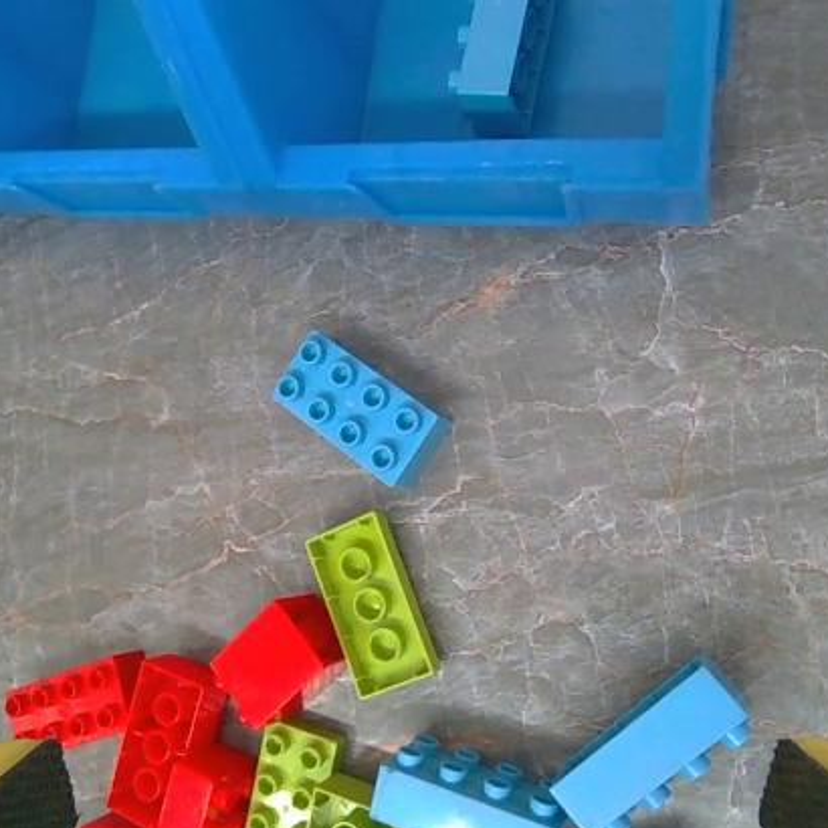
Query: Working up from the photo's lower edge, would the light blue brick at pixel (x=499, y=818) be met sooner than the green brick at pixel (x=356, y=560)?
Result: yes
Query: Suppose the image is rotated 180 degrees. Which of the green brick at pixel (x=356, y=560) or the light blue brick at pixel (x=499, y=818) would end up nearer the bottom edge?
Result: the green brick
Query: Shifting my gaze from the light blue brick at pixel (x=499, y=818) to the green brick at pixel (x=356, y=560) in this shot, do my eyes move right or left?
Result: left
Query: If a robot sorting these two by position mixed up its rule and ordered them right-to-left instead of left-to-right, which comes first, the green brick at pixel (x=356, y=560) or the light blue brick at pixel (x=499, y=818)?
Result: the light blue brick
